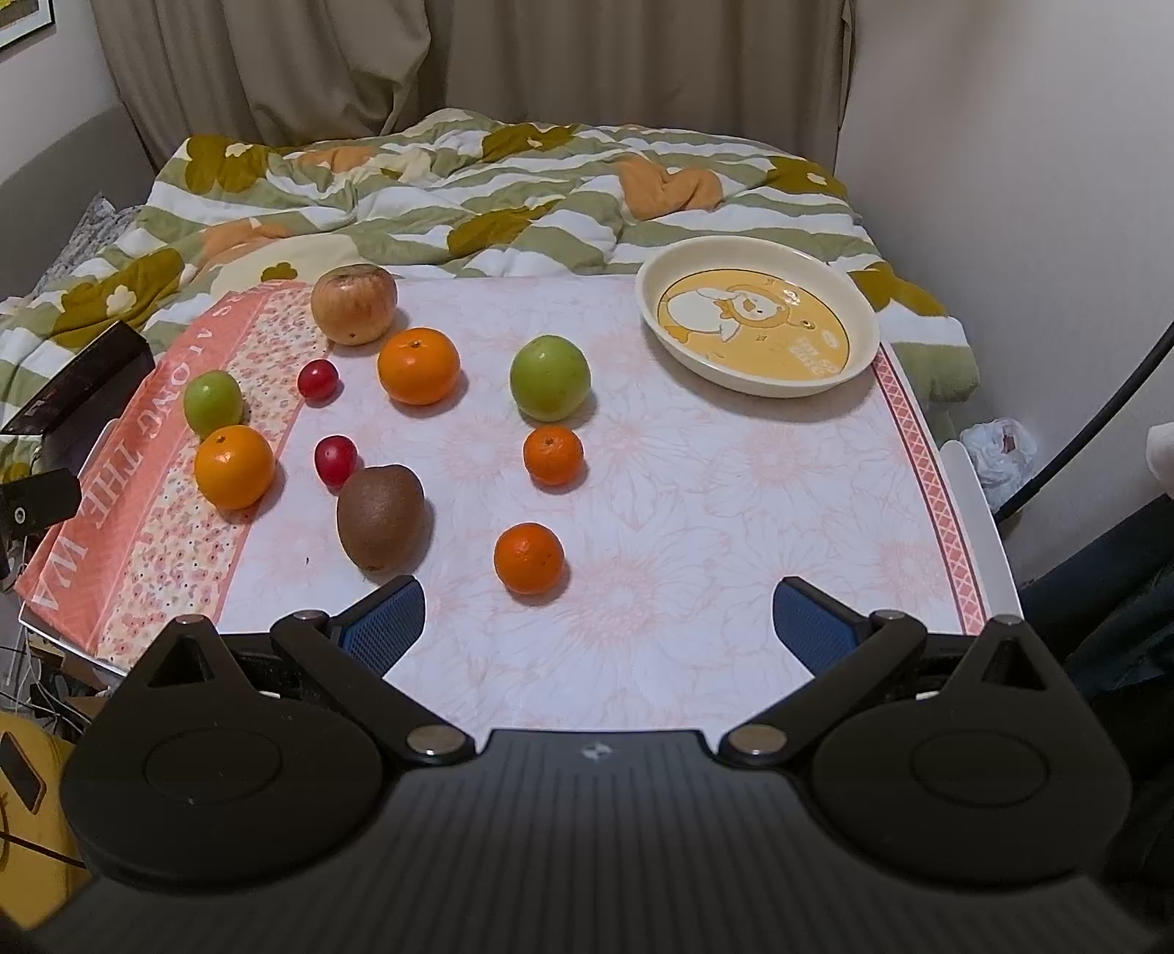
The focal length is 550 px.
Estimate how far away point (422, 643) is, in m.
0.268
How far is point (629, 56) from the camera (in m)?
1.164
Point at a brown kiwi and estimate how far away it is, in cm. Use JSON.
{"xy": [381, 501], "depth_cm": 28.0}
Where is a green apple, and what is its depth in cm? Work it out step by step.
Position in the image: (548, 372)
Edges: (519, 408), (578, 349)
Span in pixels = √((578 - 519)² + (408 - 349)²) = 83 px
Real span ≈ 5.3 cm
Depth = focal length · real span / span in pixels = 550 · 5.3 / 83 = 35.1 cm
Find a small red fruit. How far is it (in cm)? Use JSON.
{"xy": [336, 459], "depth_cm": 31.9}
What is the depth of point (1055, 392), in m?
0.596
